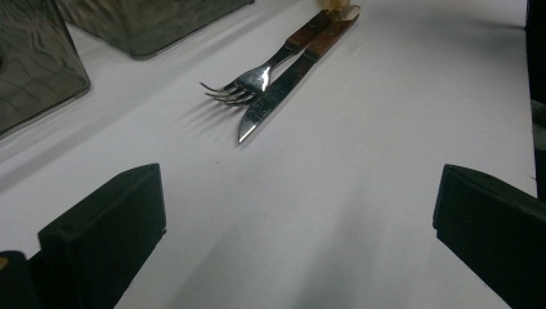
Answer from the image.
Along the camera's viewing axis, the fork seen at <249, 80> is 20 cm out.
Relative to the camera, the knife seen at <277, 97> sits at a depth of 19 cm.
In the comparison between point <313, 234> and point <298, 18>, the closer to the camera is point <313, 234>.
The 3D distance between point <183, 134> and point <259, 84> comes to 7 cm.
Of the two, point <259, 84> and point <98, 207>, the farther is point <259, 84>.
